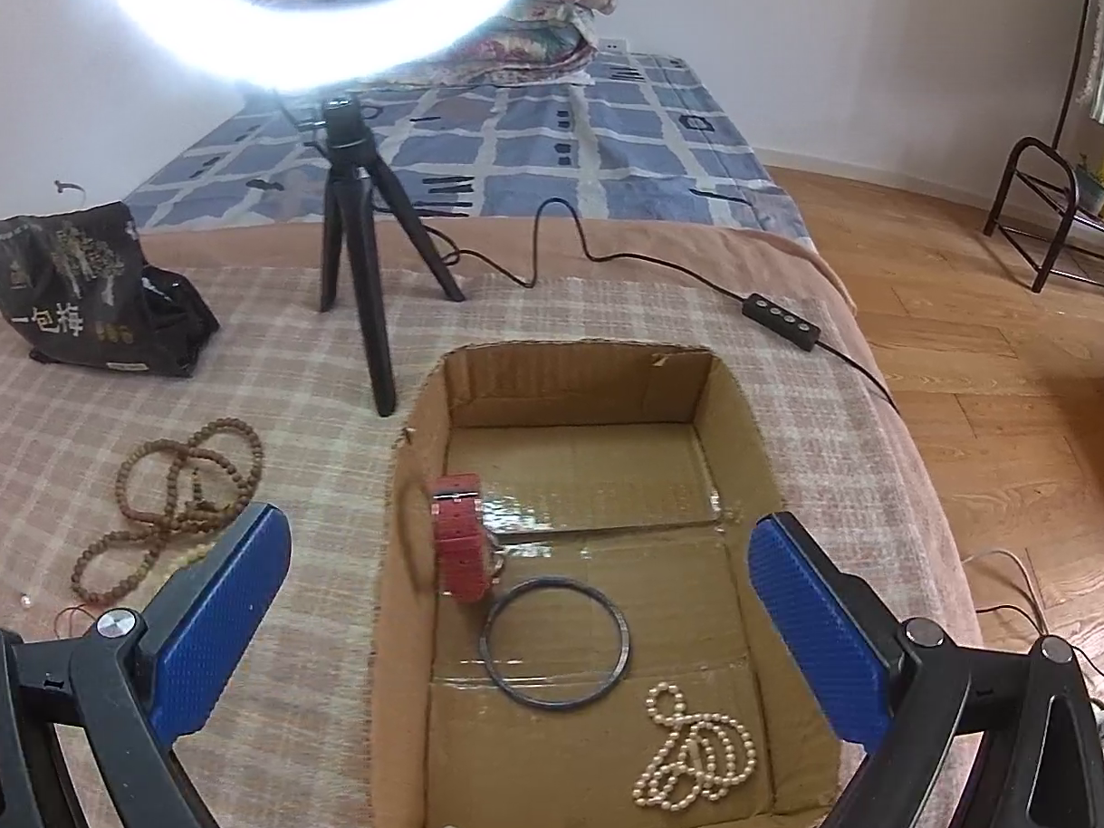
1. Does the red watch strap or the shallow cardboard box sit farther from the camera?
The shallow cardboard box.
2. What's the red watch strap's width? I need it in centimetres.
2.6 cm.
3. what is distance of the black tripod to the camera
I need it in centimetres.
33.9 cm.
